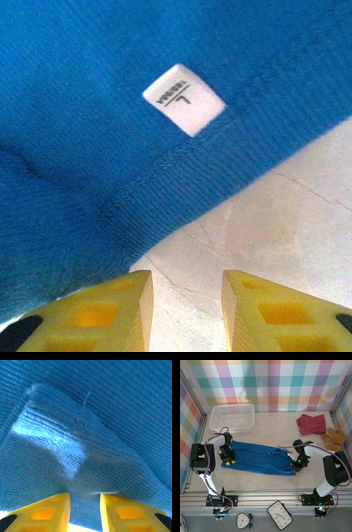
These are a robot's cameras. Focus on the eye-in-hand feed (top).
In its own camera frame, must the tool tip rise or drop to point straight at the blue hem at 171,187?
Needs to go up.
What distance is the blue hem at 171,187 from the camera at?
Depth: 8.5 cm.
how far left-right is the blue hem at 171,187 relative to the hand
Probably 0.5 cm left.
